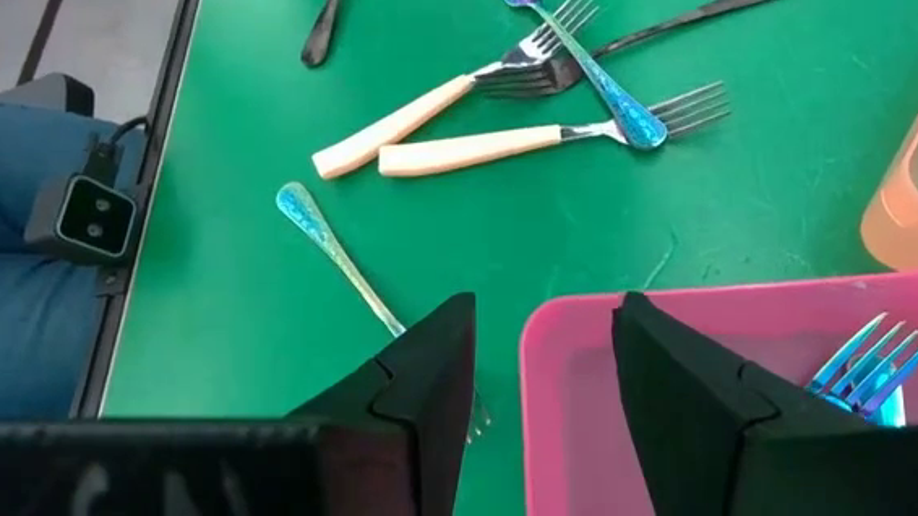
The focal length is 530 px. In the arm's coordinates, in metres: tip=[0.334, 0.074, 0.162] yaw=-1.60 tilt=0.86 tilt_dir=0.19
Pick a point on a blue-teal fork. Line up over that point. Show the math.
Blue-teal fork: pixel (862, 362)
Going straight down, the gripper lands at: (601, 415)
Offset right in the picture: about 0.108 m
Offset up in the picture: about 0.014 m
Picture right, in the arm's axes = (cos(yaw), sin(yaw)) = (cos(-1.60), sin(-1.60)) = (-0.029, -1.000)
Picture up, in the arm's axes = (-sin(yaw), cos(yaw)) = (1.000, -0.029)
Move = offset right * picture right + offset up * picture up = 0.108 * (-0.029, -1.000) + 0.014 * (1.000, -0.029) = (0.011, -0.108) m
New position = tip + move = (0.334, 0.074) + (0.011, -0.108) = (0.345, -0.034) m
Distance to move = sqrt(0.011^2 + (-0.108)^2) = 0.109 m
Already lined up (within 0.02 m)? 0.109 >= 0.02, so no
